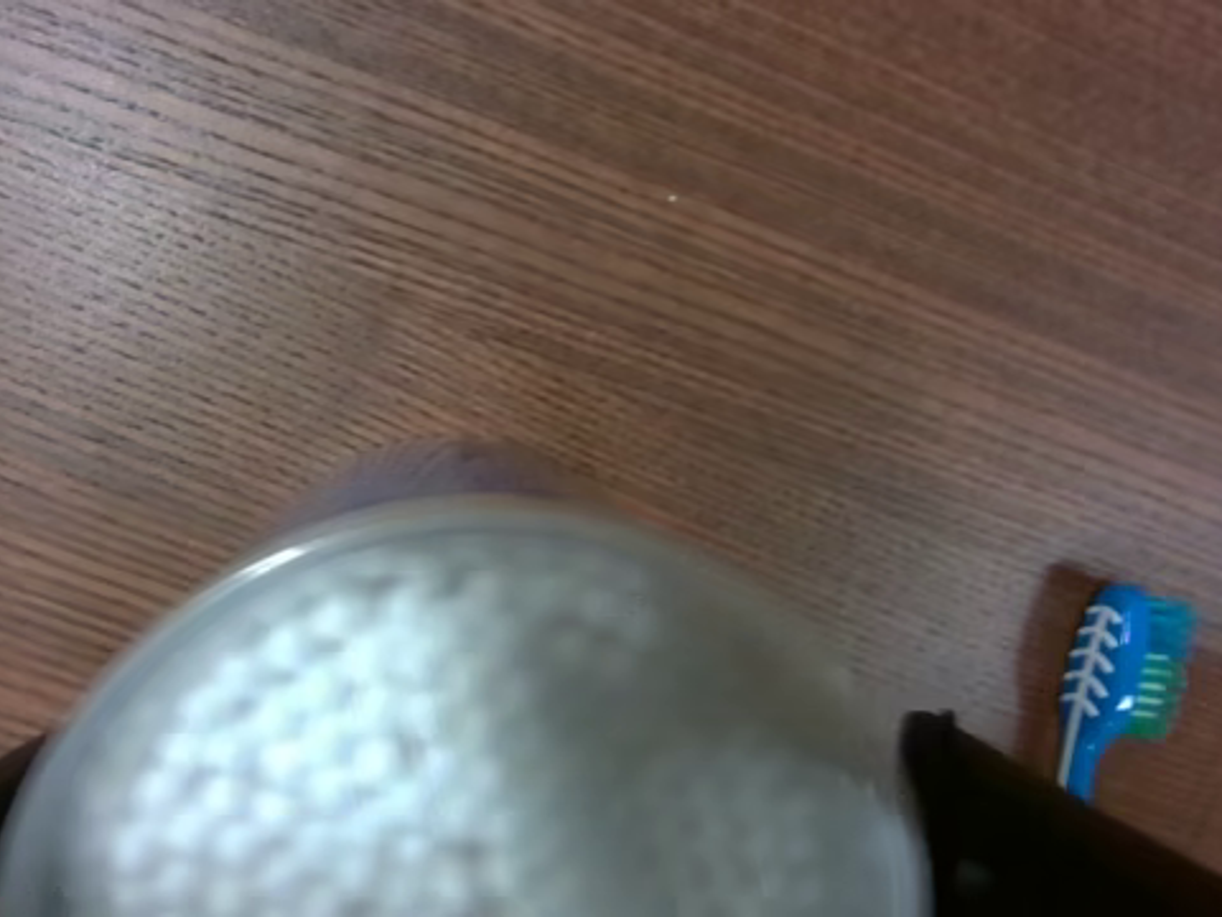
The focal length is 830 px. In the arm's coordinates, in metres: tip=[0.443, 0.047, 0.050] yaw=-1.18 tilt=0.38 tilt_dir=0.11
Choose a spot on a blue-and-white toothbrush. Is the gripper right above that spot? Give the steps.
Blue-and-white toothbrush: at (1134, 638)
Where the gripper would land: (509, 753)
Error right in the picture ~ 0.127 m
Error up in the picture ~ -0.006 m (as if seen from straight overhead; perspective puts the point's pixel above the landing spot)
Picture right, in the arm's axes = (cos(yaw), sin(yaw)) = (cos(-1.18), sin(-1.18)) = (0.381, -0.925)
Picture up, in the arm's axes = (-sin(yaw), cos(yaw)) = (0.925, 0.381)
Move = error right * picture right + error up * picture up = 0.127 * (0.381, -0.925) + (-0.006) * (0.925, 0.381) = (0.043, -0.120) m
Goal = tip + move = (0.443, 0.047) + (0.043, -0.120) = (0.486, -0.073) m
Length of the move = sqrt(0.043**2 + (-0.120)**2) = 0.127 m
Lined up (within 0.02 m)? 0.127 >= 0.02, so no
